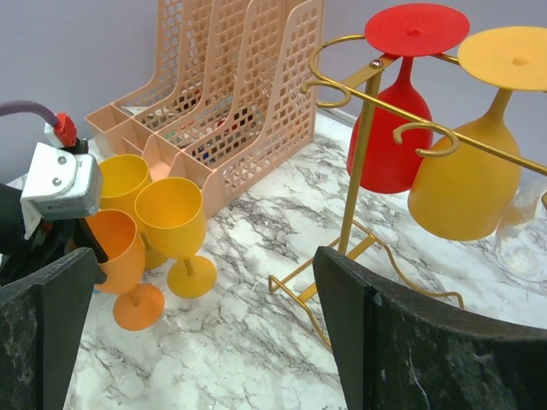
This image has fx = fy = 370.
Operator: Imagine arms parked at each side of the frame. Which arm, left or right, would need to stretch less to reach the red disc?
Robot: Right.
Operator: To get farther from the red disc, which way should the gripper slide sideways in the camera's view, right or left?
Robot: Left.
